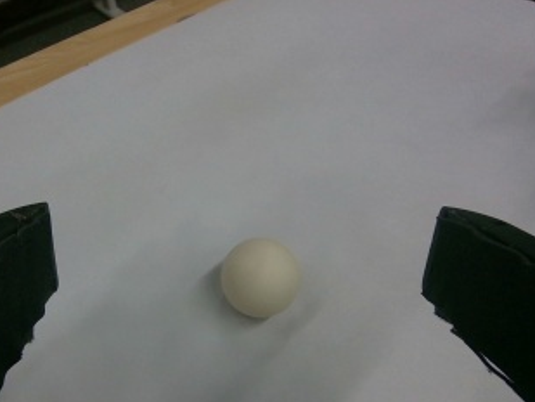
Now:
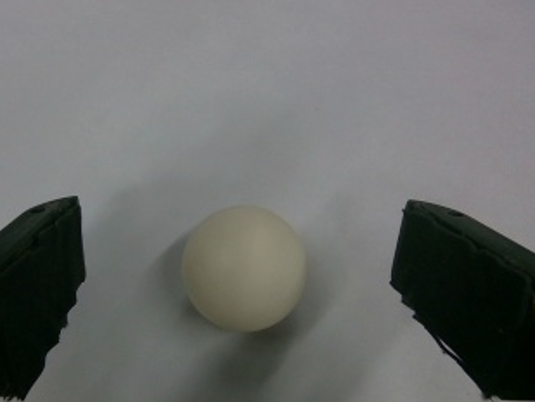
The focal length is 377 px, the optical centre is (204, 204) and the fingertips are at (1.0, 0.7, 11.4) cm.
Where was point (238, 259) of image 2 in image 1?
[257, 262]
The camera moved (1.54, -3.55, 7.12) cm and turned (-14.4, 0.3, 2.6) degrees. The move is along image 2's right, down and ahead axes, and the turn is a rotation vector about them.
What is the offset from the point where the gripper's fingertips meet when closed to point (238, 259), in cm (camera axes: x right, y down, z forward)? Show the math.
In image 1: (257, 262)
Lens distortion: small
With the camera's turn undone = (257, 262) rotated by (14.4, -0.3, -2.6) degrees = (255, 164)
Disparity in y = 164 - 259 = -95 px
Pixels from centre = 164 - 204 = -40 px
Depth = (focal length * move down - pixels from centre * move ahead) / disparity = (377 * (-3.55) - (-40) * 7.12) / (-95) = (-1338.35 - (-284.8)) / (-95) = -1053.55 / (-95) = 11.1 cm
Right of the camera = (x - centre x) * depth / focal length = (238 - 204) * 11.1 / 377 = 1.0 cm
Down from the camera = (y - centre y) * depth / focal length = (259 - 204) * 11.1 / 377 = 1.6 cm
Offset = (right, down, depth) - fingertips = (1.0, 1.6, 11.1) - (1.0, 0.7, 11.4) = (0.0, 0.9, -0.3) cm
Between the fingers? yes
